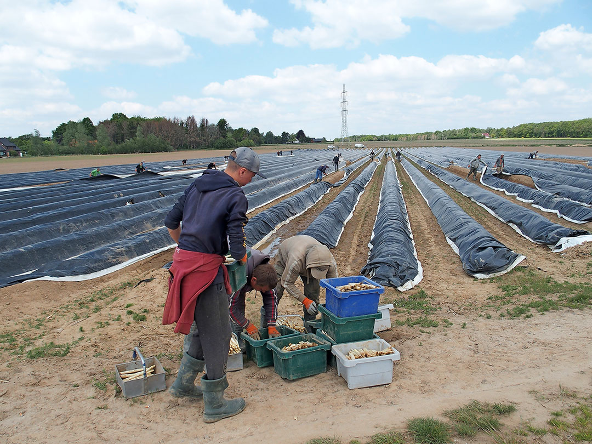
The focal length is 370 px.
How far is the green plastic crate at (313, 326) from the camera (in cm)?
477.3
